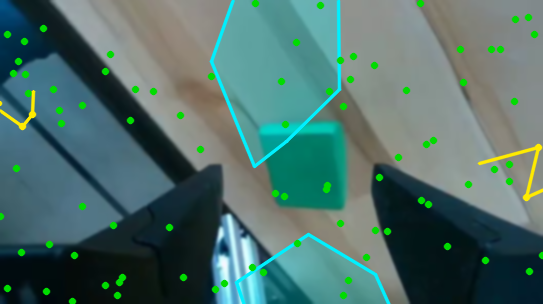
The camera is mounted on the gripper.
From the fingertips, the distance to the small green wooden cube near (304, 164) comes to 4.1 centimetres.
